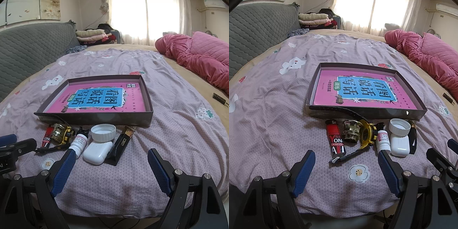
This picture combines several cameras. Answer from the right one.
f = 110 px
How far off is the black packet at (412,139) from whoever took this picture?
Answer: That's 0.201 metres.
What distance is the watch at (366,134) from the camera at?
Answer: 0.202 metres, roughly.
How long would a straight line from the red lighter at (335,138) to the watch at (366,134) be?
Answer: They're about 0.061 metres apart.
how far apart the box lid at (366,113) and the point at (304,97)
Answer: It's about 0.159 metres.
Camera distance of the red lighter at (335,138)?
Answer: I'd estimate 0.195 metres.
